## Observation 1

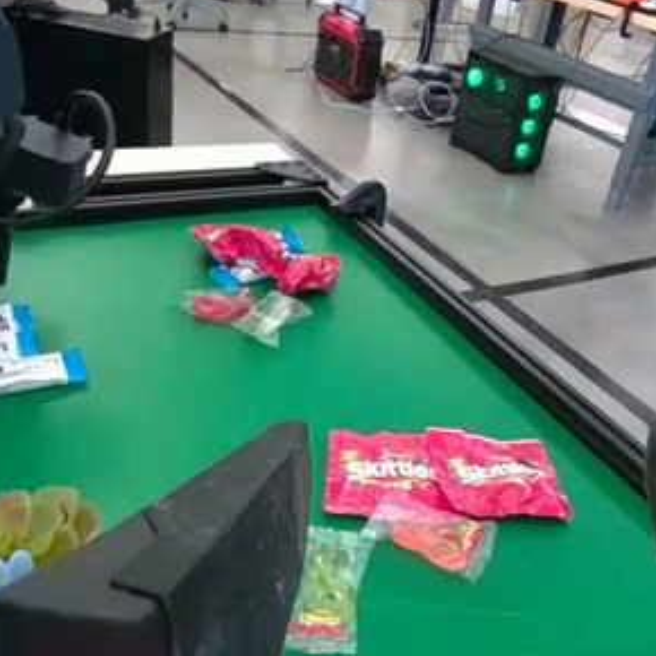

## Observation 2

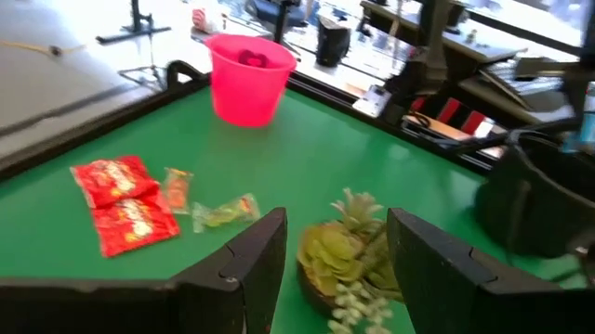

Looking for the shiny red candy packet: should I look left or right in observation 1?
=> Right.
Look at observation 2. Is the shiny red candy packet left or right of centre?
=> Left.
